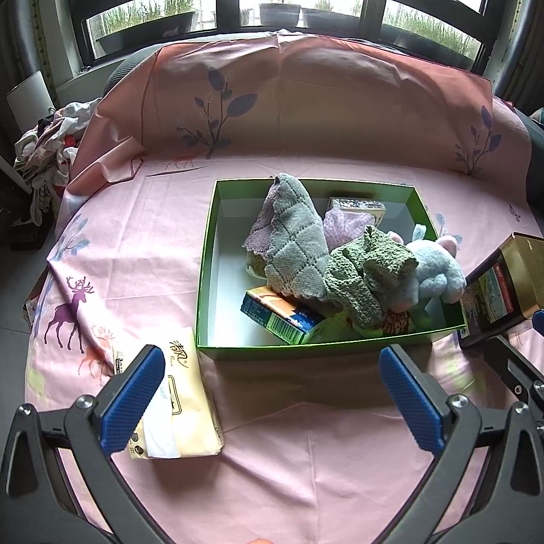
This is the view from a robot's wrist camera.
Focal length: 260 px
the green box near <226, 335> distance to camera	0.277 meters.
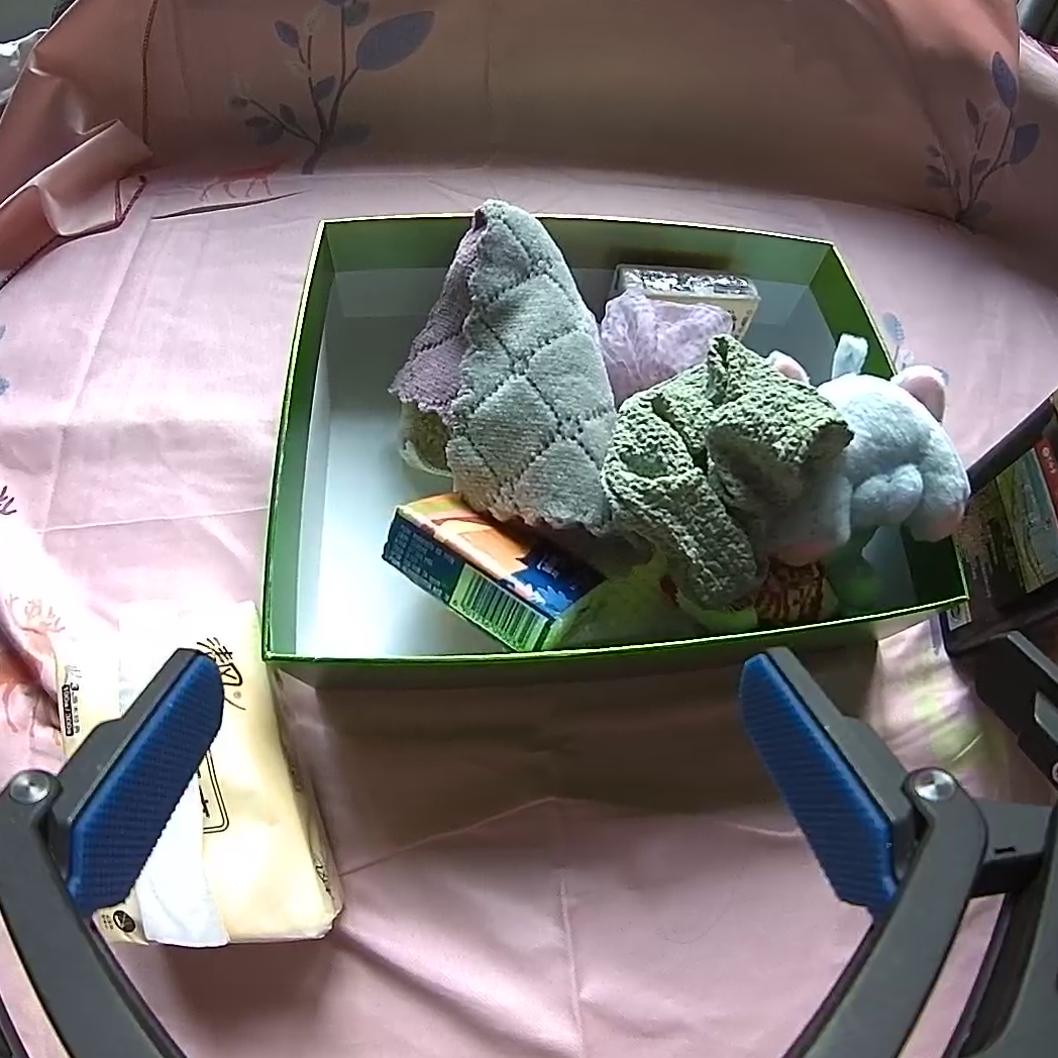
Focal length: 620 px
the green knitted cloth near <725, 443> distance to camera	0.194 meters.
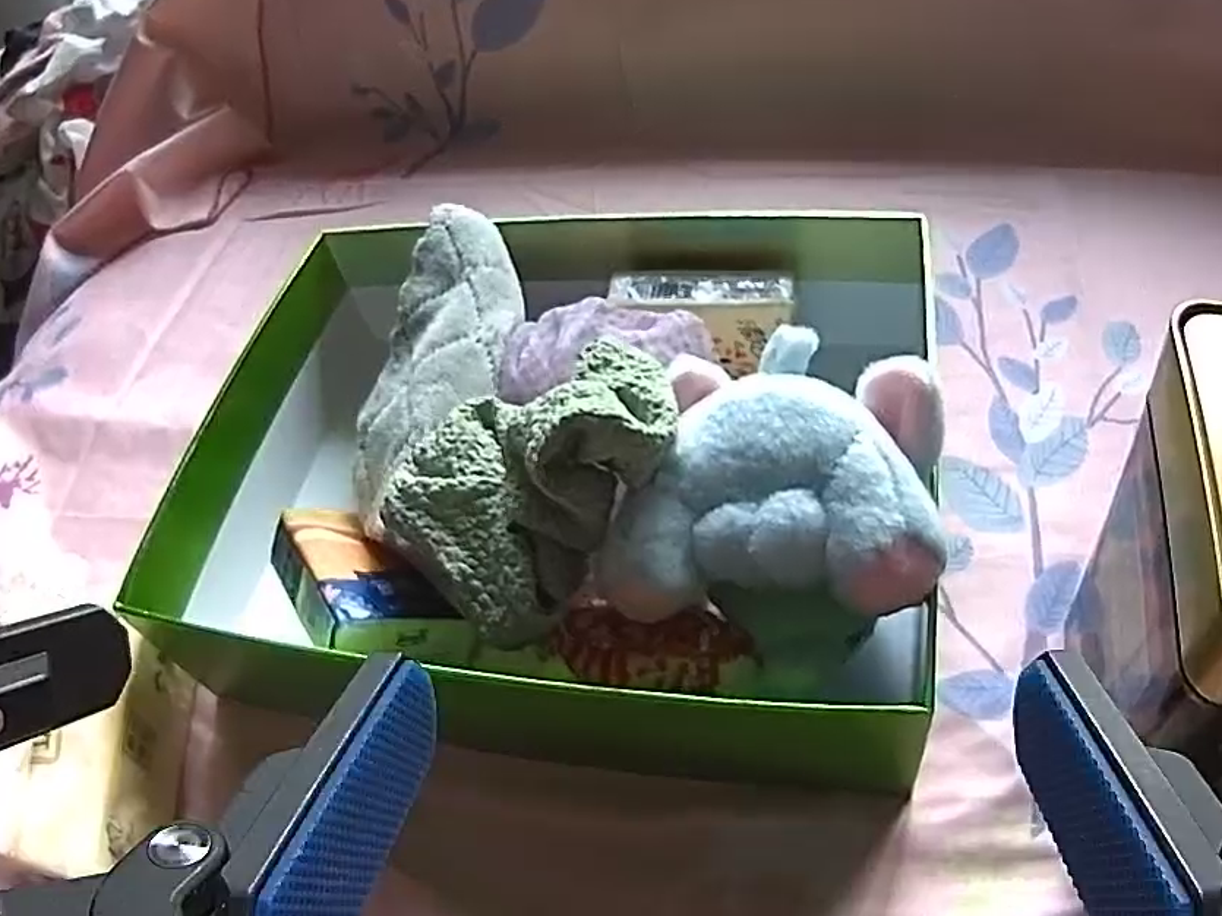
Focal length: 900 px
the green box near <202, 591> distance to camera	0.307 meters.
